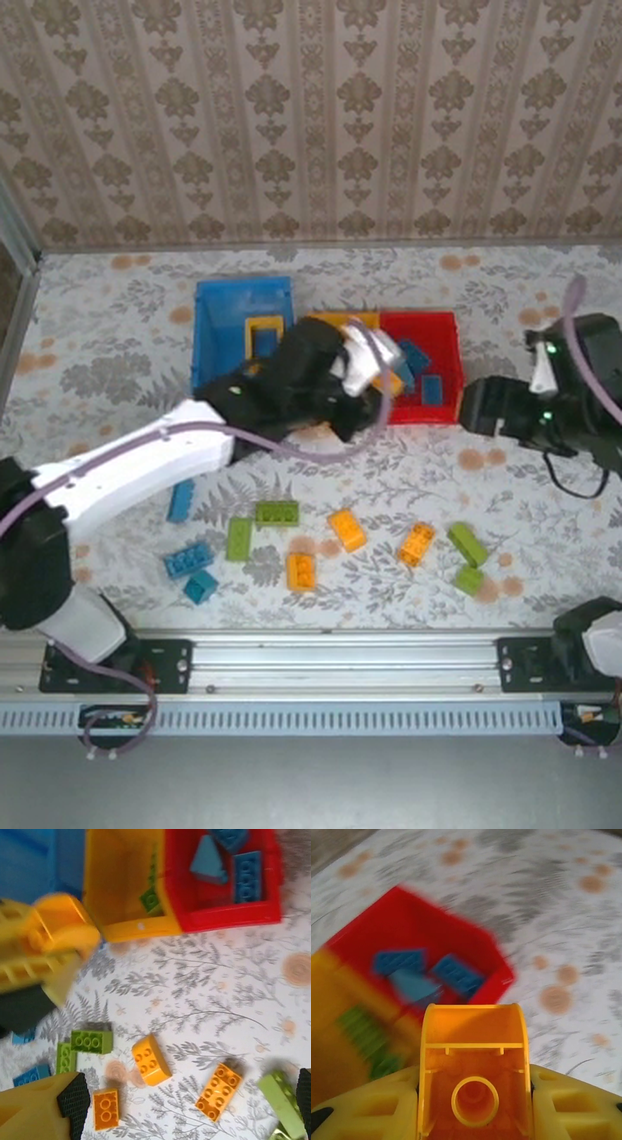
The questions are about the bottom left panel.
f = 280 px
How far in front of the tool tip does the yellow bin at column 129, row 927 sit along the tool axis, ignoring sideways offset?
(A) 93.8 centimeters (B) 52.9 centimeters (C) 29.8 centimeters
C
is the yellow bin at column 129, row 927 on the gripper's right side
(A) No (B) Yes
A
